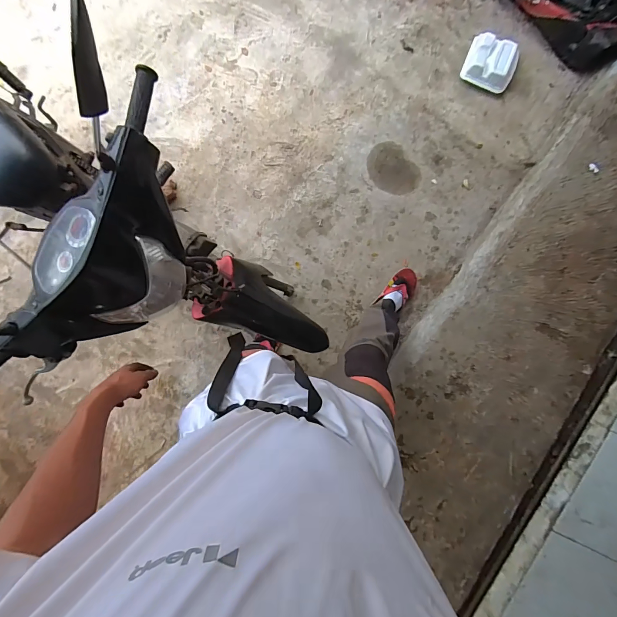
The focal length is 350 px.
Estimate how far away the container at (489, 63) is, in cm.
127.5
